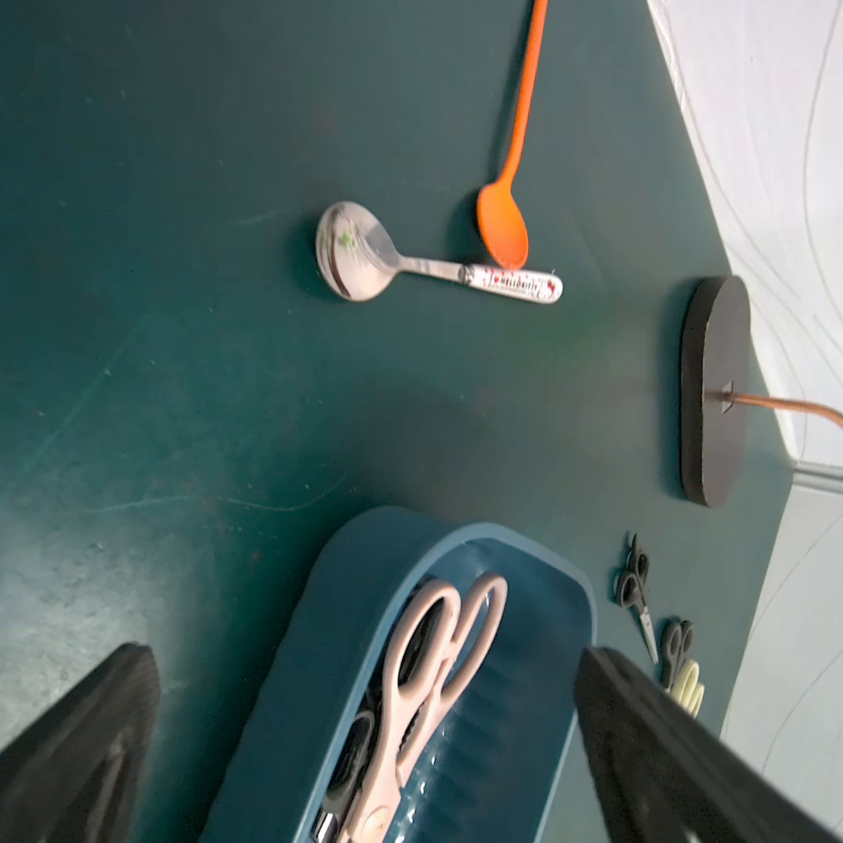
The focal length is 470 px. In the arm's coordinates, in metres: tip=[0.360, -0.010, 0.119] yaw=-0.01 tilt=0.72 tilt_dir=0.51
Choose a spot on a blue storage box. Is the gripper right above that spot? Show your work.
Blue storage box: at (485, 777)
Spot straight below the gripper: (197, 521)
Error right in the picture ≈ 0.136 m
Error up in the picture ≈ -0.158 m
Picture right, in the arm's axes = (cos(yaw), sin(yaw)) = (cos(-0.01), sin(-0.01)) = (1.000, -0.010)
Picture up, in the arm's axes = (-sin(yaw), cos(yaw)) = (0.010, 1.000)
Move = error right × picture right + error up × picture up = 0.136 × (1.000, -0.010) + (-0.158) × (0.010, 1.000) = (0.134, -0.159) m
Target = tip + move = (0.360, -0.010) + (0.134, -0.159) = (0.494, -0.169) m
Distance to move = √(0.134² + (-0.159)²) = 0.208 m
Lined up (within 0.02 m)? 0.208 ≥ 0.02, so no
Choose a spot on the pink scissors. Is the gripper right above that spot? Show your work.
Pink scissors: at (414, 704)
Spot straight below the gripper: (197, 521)
Error right in the picture ≈ 0.085 m
Error up in the picture ≈ -0.094 m
Picture right, in the arm's axes = (cos(yaw), sin(yaw)) = (cos(-0.01), sin(-0.01)) = (1.000, -0.010)
Picture up, in the arm's axes = (-sin(yaw), cos(yaw)) = (0.010, 1.000)
Move = error right × picture right + error up × picture up = 0.085 × (1.000, -0.010) + (-0.094) × (0.010, 1.000) = (0.084, -0.095) m
Target = tip + move = (0.360, -0.010) + (0.084, -0.095) = (0.444, -0.105) m
Distance to move = √(0.084² + (-0.095)²) = 0.127 m
Lined up (within 0.02 m)? 0.127 ≥ 0.02, so no
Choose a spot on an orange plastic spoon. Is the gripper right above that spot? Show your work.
Orange plastic spoon: at (504, 232)
Spot straight below the gripper: (197, 521)
Error right in the picture ≈ 0.160 m
Error up in the picture ≈ 0.116 m
Picture right, in the arm's axes = (cos(yaw), sin(yaw)) = (cos(-0.01), sin(-0.01)) = (1.000, -0.010)
Picture up, in the arm's axes = (-sin(yaw), cos(yaw)) = (0.010, 1.000)
Move = error right × picture right + error up × picture up = 0.160 × (1.000, -0.010) + 0.116 × (0.010, 1.000) = (0.161, 0.114) m
Target = tip + move = (0.360, -0.010) + (0.161, 0.114) = (0.521, 0.104) m
Distance to move = √(0.161² + 0.114²) = 0.197 m
Lined up (within 0.02 m)? 0.197 ≥ 0.02, so no
